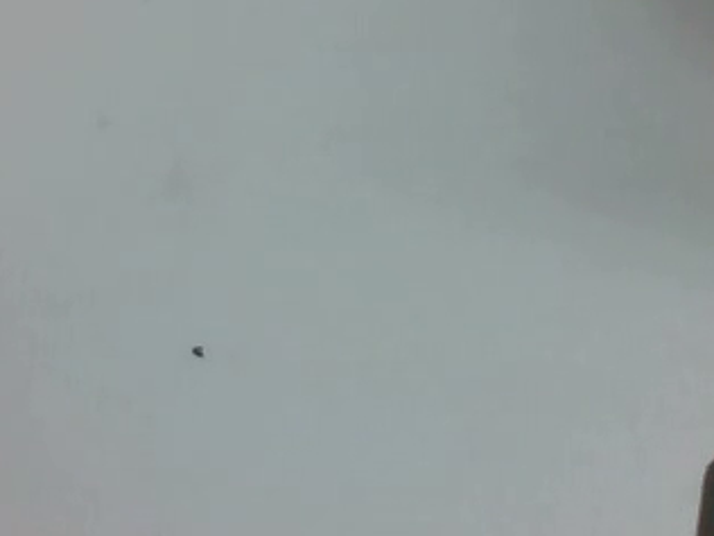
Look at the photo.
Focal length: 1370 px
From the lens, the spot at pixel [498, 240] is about 32.5 cm away.
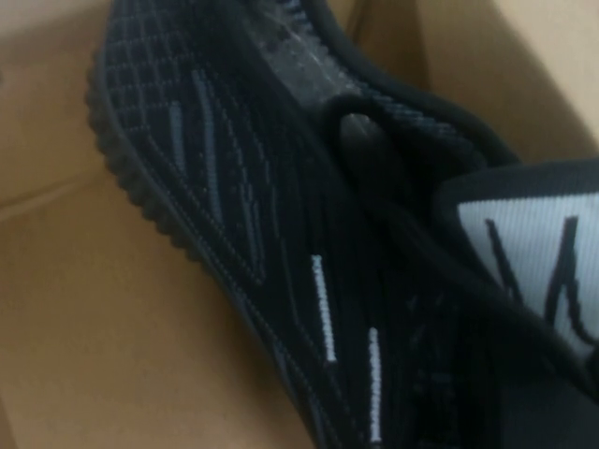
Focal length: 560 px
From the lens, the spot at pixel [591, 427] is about 6.4 cm away.
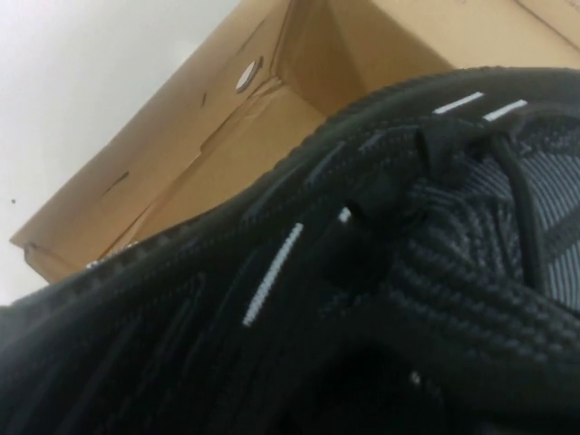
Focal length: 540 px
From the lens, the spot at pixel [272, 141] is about 39.8 cm away.
